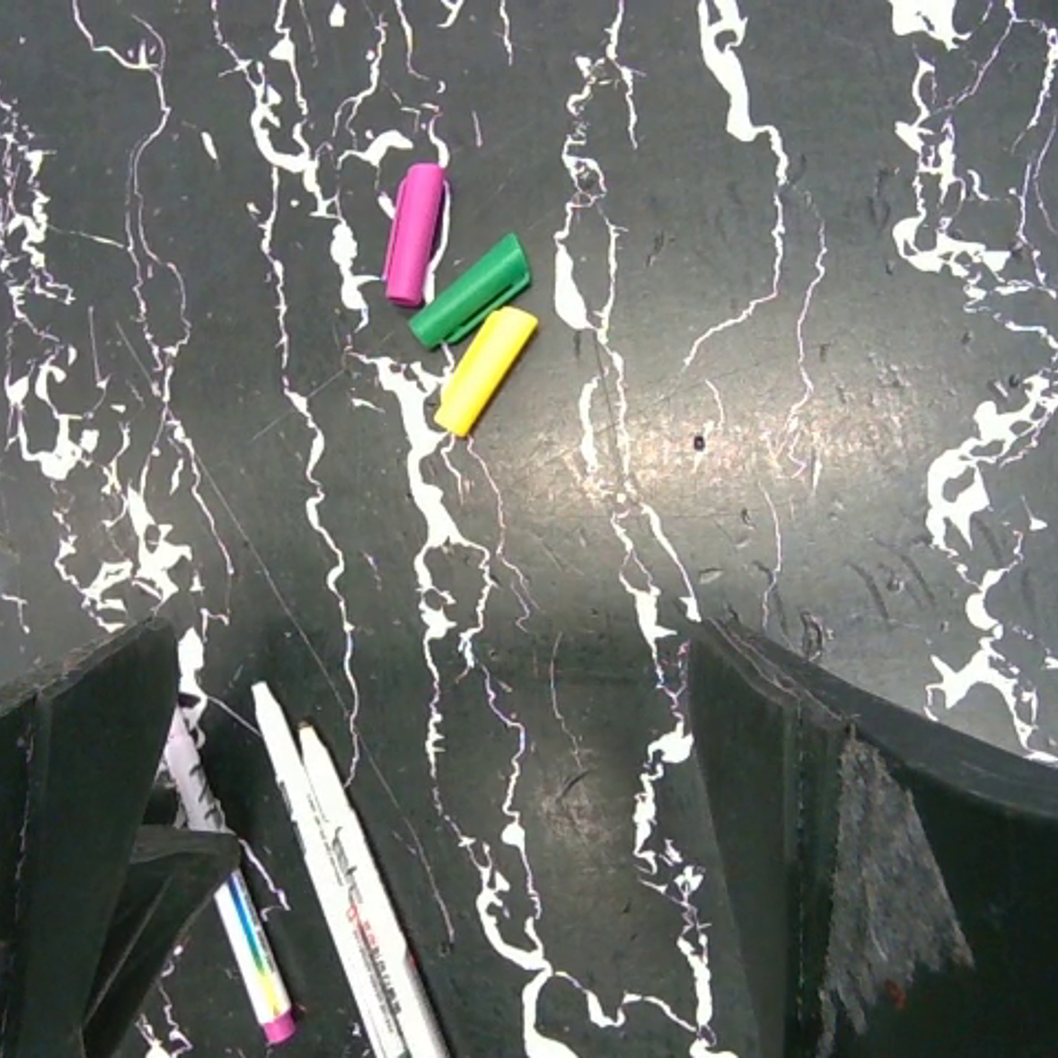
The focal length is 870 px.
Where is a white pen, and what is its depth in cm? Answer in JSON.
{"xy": [340, 821], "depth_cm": 27.0}
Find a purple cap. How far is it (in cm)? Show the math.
Location: (419, 192)
Edge pixels: (399, 302), (427, 164)
Size in the image = sqrt((427 - 399)**2 + (302 - 164)**2) = 141 px
True size ~ 4.3 cm
Depth = focal length * true size / size in the image = 870 * 4.3 / 141 = 26.5 cm
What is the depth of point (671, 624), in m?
0.257
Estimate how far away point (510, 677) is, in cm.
26.6
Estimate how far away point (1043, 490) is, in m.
0.237
